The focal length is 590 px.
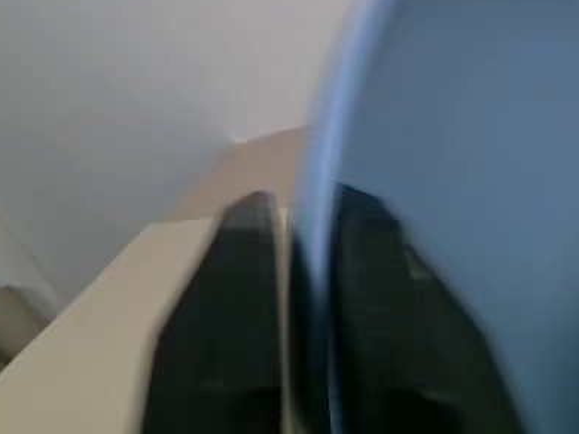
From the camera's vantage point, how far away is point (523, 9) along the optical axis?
0.14 meters

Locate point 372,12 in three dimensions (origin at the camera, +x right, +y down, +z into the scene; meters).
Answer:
(0.013, -0.031, 0.088)

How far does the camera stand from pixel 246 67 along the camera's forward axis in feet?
2.59

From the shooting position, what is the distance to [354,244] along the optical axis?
2.96 inches

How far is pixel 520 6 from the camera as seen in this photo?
141 millimetres

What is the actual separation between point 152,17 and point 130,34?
0.187 feet

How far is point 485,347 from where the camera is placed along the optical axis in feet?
0.22

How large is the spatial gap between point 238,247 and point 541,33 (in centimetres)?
11.4

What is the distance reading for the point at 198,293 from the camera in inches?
2.70

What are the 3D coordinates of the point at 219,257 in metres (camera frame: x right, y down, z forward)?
(-0.009, 0.005, 0.073)

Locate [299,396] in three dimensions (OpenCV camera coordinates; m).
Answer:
(0.001, 0.022, 0.076)

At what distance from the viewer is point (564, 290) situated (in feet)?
0.50

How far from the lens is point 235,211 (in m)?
0.08

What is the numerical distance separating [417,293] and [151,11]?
807mm

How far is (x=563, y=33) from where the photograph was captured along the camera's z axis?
0.15m
